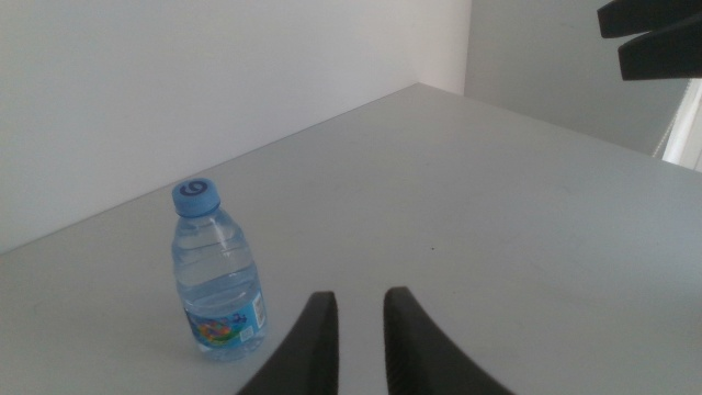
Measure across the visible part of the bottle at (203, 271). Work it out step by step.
Real span: about 6.2 cm
Edges: (175, 277), (253, 261)
Span in the image = sqrt((253 - 175)^2 + (277 - 261)^2) = 80 px
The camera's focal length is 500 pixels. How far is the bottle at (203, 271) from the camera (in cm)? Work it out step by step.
Depth = focal length * real span / span in the image = 500 * 6.2 / 80 = 38.8 cm
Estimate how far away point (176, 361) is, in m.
0.44
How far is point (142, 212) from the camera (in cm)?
64.6
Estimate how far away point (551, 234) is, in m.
0.56
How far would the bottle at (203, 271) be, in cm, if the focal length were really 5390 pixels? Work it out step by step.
Depth = focal length * real span / span in the image = 5390 * 6.2 / 80 = 417.7 cm
